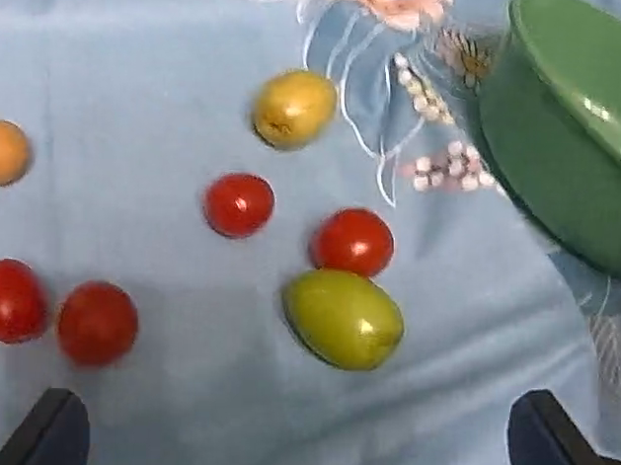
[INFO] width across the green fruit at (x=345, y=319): 44 millimetres.
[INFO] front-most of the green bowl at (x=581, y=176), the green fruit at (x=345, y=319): The green fruit.
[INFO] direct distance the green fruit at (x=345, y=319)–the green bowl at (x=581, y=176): 148 millimetres.
